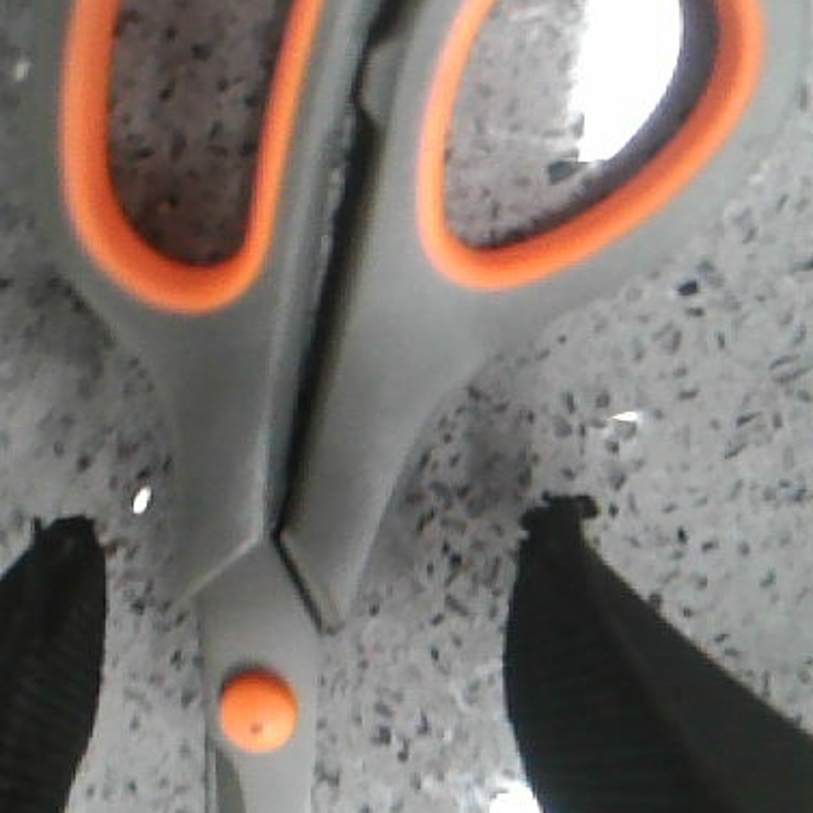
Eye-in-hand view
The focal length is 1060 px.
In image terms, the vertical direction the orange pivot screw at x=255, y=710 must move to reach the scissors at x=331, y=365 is up.
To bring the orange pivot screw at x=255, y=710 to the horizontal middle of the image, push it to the right.
